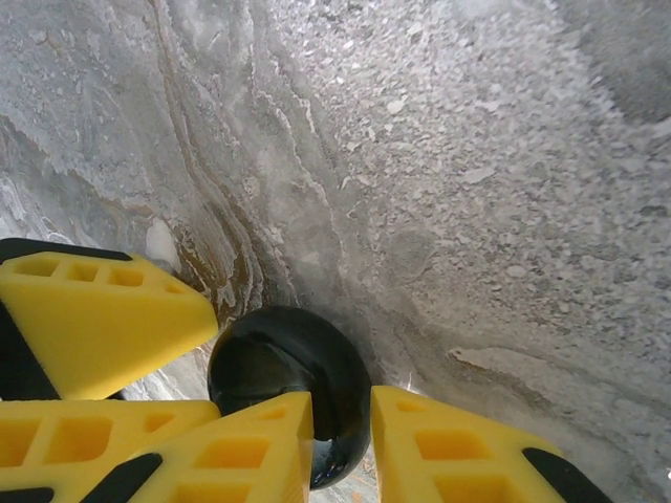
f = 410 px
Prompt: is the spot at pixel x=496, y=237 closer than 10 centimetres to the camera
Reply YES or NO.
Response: YES

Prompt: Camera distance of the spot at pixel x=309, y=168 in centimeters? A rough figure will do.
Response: Around 10 centimetres.

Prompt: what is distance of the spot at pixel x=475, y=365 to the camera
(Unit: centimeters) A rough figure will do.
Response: Estimated at 9 centimetres.

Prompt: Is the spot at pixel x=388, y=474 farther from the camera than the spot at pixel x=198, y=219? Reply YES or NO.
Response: NO

